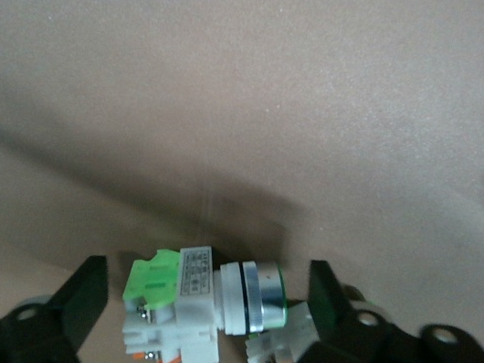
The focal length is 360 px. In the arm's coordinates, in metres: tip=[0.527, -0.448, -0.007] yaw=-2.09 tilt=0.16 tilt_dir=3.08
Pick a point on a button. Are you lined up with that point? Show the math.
Button: at (201, 300)
Where the gripper would land: (208, 281)
Error right in the picture ≈ -0.003 m
Error up in the picture ≈ 0.017 m (measured parallel to the ground, though from here the point appears below the landing spot)
Picture right, in the arm's axes = (cos(yaw), sin(yaw)) = (cos(-2.09), sin(-2.09)) = (-0.496, -0.868)
Picture up, in the arm's axes = (-sin(yaw), cos(yaw)) = (0.868, -0.496)
Move = error right * picture right + error up * picture up = -0.003 * (-0.496, -0.868) + 0.017 * (0.868, -0.496) = (0.016, -0.006) m
New position = tip + move = (0.527, -0.448) + (0.016, -0.006) = (0.543, -0.454) m
Distance to move = sqrt(0.016^2 + (-0.006)^2) = 0.017 m
Lined up (within 0.02 m)? 0.017 < 0.02, so yes
